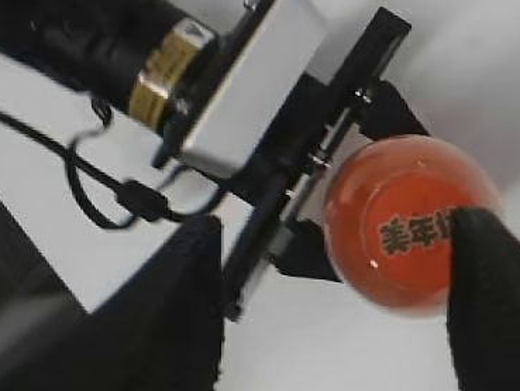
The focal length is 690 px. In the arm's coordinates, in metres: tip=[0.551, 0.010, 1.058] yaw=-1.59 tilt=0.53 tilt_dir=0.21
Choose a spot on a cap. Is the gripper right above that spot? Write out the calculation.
Cap: at (403, 226)
Spot straight below the gripper: (364, 236)
Gap right in the image ~ 0.010 m
Gap up in the image ~ 0.002 m
Image right, in the arm's axes = (cos(yaw), sin(yaw)) = (cos(-1.59), sin(-1.59)) = (-0.019, -1.000)
Image up, in the arm's axes = (-sin(yaw), cos(yaw)) = (1.000, -0.019)
Move = gap right * image right + gap up * image up = 0.010 * (-0.019, -1.000) + 0.002 * (1.000, -0.019) = (0.002, -0.010) m
Target = tip + move = (0.551, 0.010) + (0.002, -0.010) = (0.553, 0.000) m
Distance to move = sqrt(0.002**2 + (-0.010)**2) = 0.010 m
Lined up (within 0.02 m)? 0.010 < 0.02, so yes
